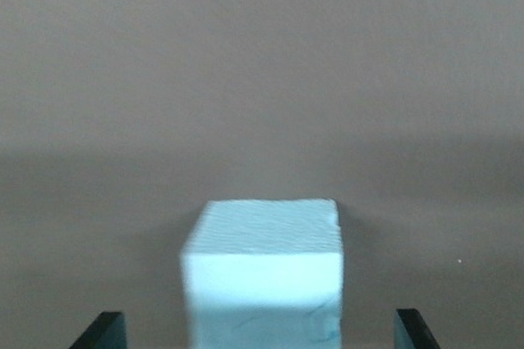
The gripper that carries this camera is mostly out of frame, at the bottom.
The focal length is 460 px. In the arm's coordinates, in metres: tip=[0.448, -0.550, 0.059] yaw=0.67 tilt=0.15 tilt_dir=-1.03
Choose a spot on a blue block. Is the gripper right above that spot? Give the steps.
Blue block: at (262, 261)
Going straight down, the gripper lands at: (264, 325)
Offset right in the image ≈ 0.000 m
Offset up in the image ≈ 0.026 m
Image right, in the arm's axes = (cos(yaw), sin(yaw)) = (cos(0.67), sin(0.67)) = (0.784, 0.621)
Image up, in the arm's axes = (-sin(yaw), cos(yaw)) = (-0.621, 0.784)
Move = offset right × image right + offset up × image up = 0.000 × (0.784, 0.621) + 0.026 × (-0.621, 0.784) = (-0.016, 0.020) m
Goal = tip + move = (0.448, -0.550) + (-0.016, 0.020) = (0.432, -0.530) m
Length of the move = √((-0.016)² + 0.020²) = 0.026 m
Lined up (within 0.02 m)? 0.026 ≥ 0.02, so no
